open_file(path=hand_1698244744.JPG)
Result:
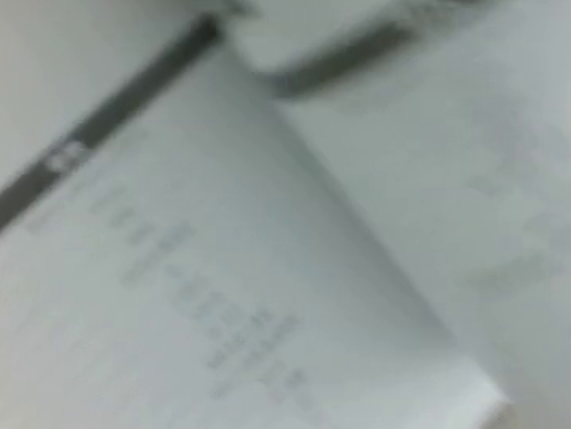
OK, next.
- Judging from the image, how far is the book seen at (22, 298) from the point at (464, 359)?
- 13cm
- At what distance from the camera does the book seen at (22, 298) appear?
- 24cm
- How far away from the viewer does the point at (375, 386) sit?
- 28cm
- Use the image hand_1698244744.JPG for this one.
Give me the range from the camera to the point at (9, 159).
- 24cm
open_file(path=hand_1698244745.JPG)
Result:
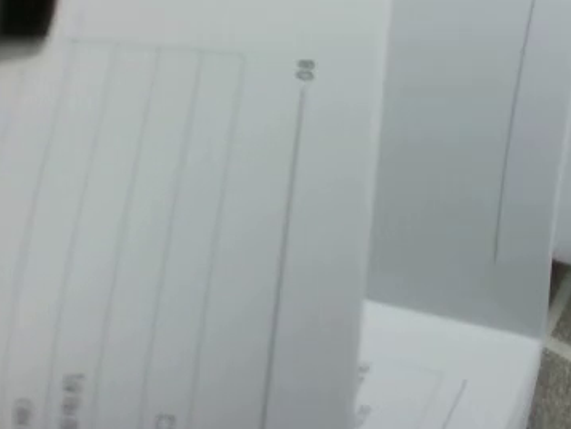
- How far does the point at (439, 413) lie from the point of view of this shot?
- 23cm
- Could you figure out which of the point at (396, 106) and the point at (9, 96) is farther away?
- the point at (396, 106)
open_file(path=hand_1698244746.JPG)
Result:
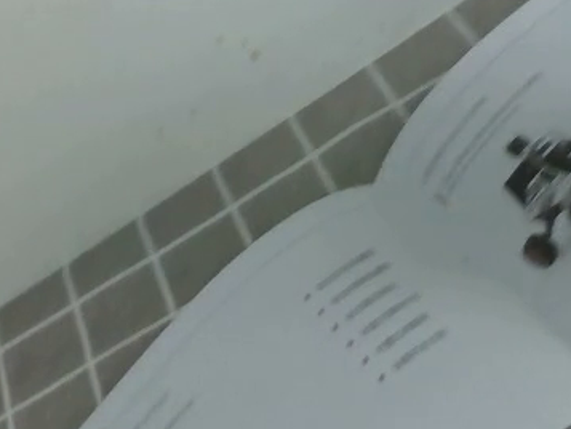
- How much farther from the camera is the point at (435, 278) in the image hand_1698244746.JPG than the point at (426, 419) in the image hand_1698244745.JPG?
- 18cm
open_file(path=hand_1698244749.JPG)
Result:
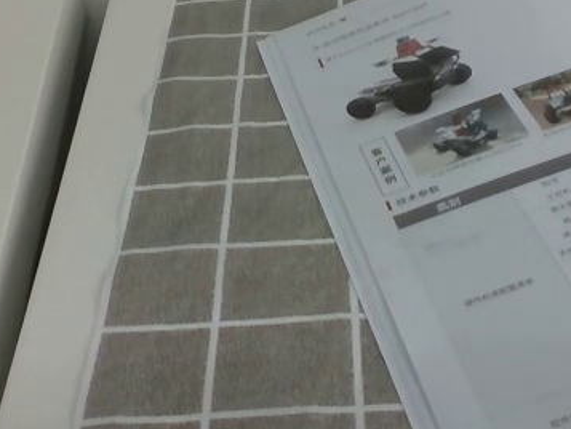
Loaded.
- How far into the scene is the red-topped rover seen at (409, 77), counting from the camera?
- 44cm
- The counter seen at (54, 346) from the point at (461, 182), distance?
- 17cm
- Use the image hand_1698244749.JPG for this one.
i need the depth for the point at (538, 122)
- 40cm
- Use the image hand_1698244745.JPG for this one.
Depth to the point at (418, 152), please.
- 23cm
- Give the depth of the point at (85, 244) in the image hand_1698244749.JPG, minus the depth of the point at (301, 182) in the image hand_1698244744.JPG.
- 12cm
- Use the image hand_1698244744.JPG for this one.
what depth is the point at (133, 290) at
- 25cm
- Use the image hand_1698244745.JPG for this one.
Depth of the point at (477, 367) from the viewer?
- 22cm
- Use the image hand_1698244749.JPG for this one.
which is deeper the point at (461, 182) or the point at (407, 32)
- the point at (407, 32)
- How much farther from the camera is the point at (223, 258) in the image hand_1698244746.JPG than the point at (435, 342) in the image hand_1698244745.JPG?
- 26cm
